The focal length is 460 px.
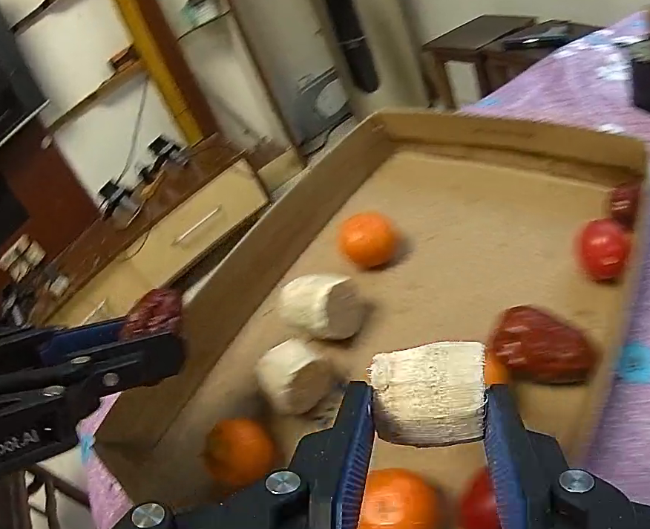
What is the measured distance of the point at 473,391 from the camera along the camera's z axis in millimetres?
108

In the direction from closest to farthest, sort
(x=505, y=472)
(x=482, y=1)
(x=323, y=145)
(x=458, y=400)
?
(x=505, y=472)
(x=458, y=400)
(x=482, y=1)
(x=323, y=145)

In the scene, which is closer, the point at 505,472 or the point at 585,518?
the point at 585,518

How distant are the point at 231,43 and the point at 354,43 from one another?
1.802ft

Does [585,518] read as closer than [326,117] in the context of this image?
Yes

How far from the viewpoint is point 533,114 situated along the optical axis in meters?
0.324

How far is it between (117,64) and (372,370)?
1.982 metres

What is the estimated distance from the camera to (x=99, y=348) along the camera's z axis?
158 mm

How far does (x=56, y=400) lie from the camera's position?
11.5 cm

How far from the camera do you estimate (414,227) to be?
28.2cm

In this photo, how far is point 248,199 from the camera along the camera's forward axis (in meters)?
1.769

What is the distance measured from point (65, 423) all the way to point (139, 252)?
5.395 feet

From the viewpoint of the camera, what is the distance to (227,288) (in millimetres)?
272

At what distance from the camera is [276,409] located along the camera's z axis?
0.738ft

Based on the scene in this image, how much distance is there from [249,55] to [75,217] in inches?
40.19

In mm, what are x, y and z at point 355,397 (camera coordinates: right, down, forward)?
(7, 34, 114)

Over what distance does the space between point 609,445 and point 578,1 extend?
1543 mm

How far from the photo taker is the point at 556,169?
10.47 inches

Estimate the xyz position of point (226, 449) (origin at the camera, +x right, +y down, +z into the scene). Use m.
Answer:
(-0.046, 0.080, 0.188)

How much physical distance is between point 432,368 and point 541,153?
214mm

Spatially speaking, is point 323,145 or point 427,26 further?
point 323,145

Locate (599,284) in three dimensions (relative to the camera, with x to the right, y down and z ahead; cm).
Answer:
(13.9, 1.0, 20.4)

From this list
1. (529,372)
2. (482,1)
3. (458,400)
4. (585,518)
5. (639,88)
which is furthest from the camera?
(482,1)
